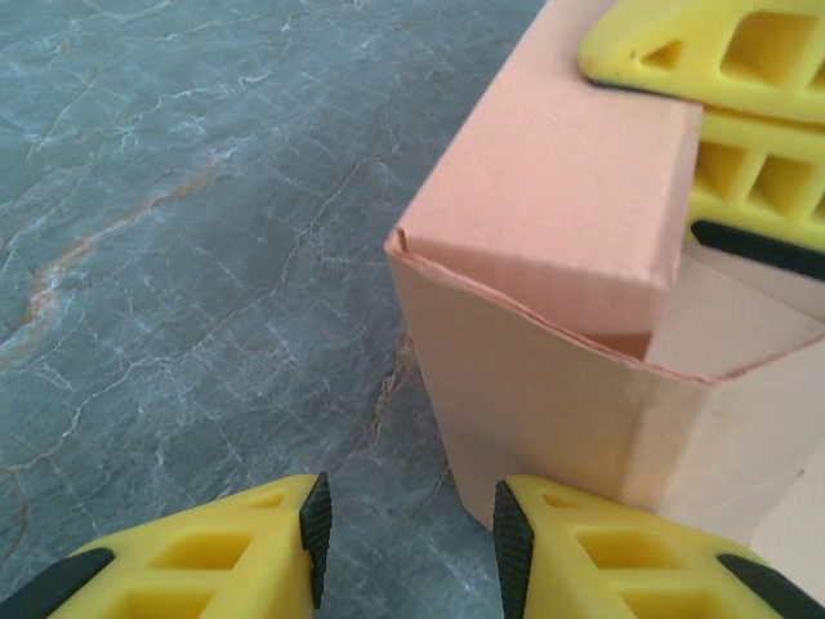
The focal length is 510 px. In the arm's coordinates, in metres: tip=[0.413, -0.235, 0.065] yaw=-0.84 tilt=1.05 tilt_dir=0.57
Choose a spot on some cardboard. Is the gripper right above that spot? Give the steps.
Cardboard: pixel (557, 155)
Spot straight below the gripper: (366, 541)
Gap right in the picture ≈ 0.013 m
Gap up in the picture ≈ 0.043 m
Picture right, in the arm's axes = (cos(yaw), sin(yaw)) = (cos(-0.84), sin(-0.84)) = (0.667, -0.745)
Picture up, in the arm's axes = (-sin(yaw), cos(yaw)) = (0.745, 0.667)
Move = gap right × picture right + gap up × picture up = 0.013 × (0.667, -0.745) + 0.043 × (0.745, 0.667) = (0.041, 0.019) m
Target = tip + move = (0.413, -0.235) + (0.041, 0.019) = (0.454, -0.216) m
Length of the move = √(0.041² + 0.019²) = 0.045 m
Lined up (within 0.02 m)? 0.045 ≥ 0.02, so no
